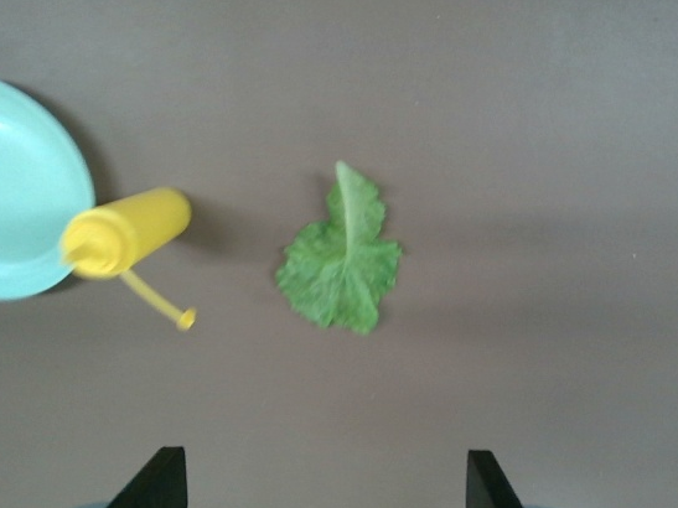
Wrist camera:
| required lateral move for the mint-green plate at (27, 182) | left |
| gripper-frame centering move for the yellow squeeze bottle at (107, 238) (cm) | left by 15.7, up by 7.4 |
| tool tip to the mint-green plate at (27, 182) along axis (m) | 0.292 |
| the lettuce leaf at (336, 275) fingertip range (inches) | 12.4 |
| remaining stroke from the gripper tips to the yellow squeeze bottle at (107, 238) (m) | 0.163 |
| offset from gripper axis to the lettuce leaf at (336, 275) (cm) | left by 1.2, up by 3.5 |
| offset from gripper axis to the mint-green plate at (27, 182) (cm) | left by 29.4, up by 12.3 |
